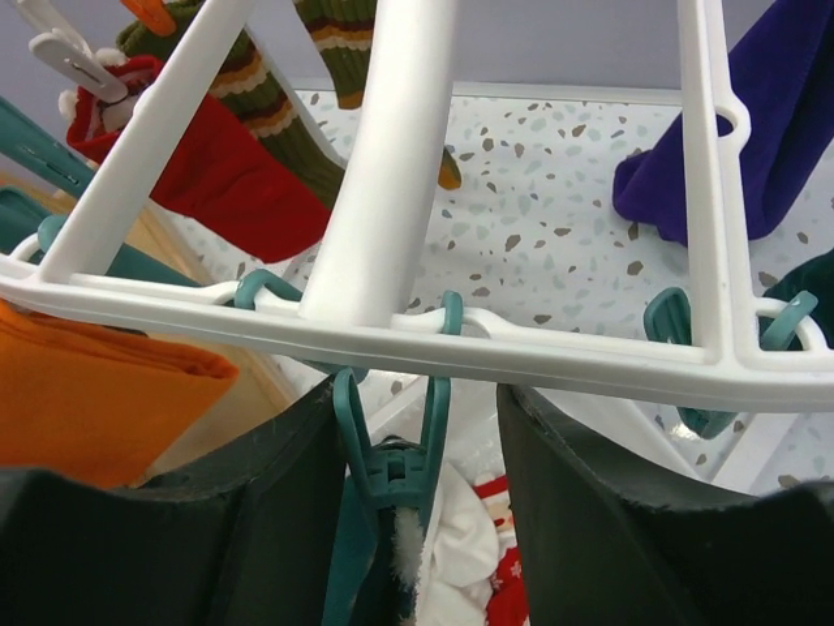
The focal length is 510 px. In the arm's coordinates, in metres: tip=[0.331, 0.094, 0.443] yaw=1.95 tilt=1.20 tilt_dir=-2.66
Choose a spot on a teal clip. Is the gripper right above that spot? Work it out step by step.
Teal clip: pixel (395, 472)
Going straight down, the gripper lands at: (422, 382)
Error right in the image ≈ -0.004 m
Error up in the image ≈ -0.025 m
Image right, in the arm's axes = (cos(yaw), sin(yaw)) = (cos(1.95), sin(1.95)) = (-0.370, 0.929)
Image up, in the arm's axes = (-sin(yaw), cos(yaw)) = (-0.929, -0.370)
Move = error right × image right + error up × image up = -0.004 × (-0.370, 0.929) + (-0.025) × (-0.929, -0.370) = (0.025, 0.006) m
Target = tip + move = (0.331, 0.094) + (0.025, 0.006) = (0.356, 0.100) m
Length of the move = √(0.025² + 0.006²) = 0.026 m
Lined up (within 0.02 m)? 0.026 ≥ 0.02, so no
